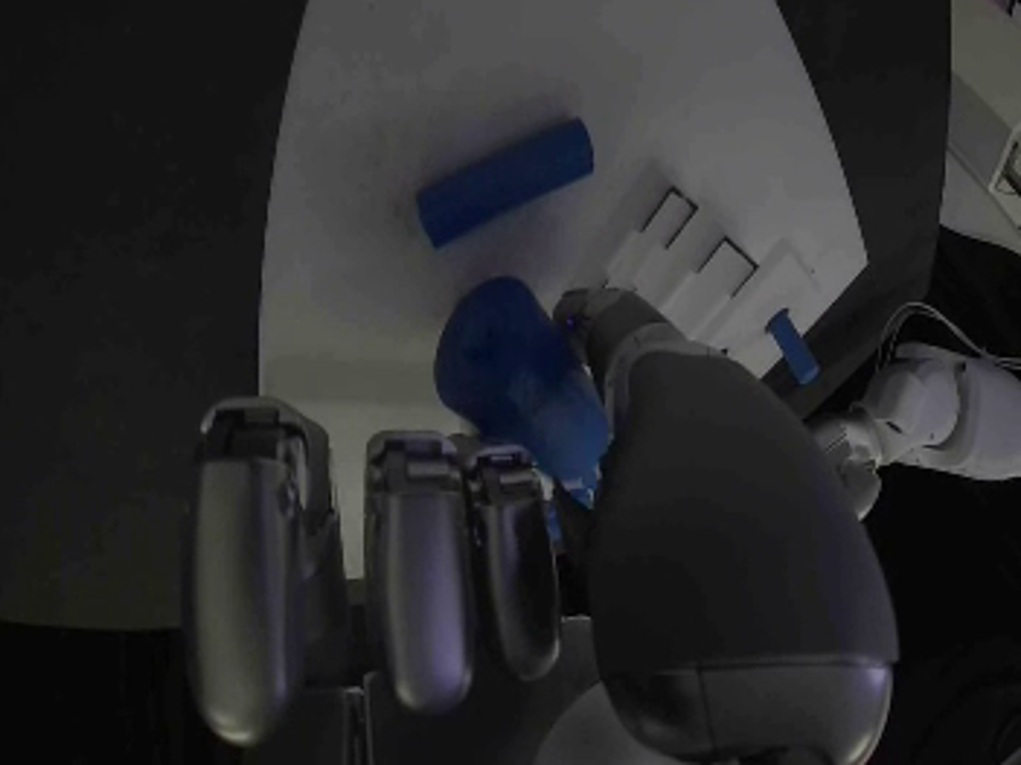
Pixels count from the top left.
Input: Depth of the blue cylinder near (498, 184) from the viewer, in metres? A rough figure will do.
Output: 0.10 metres
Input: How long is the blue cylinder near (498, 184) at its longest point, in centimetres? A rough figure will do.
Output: 5 centimetres
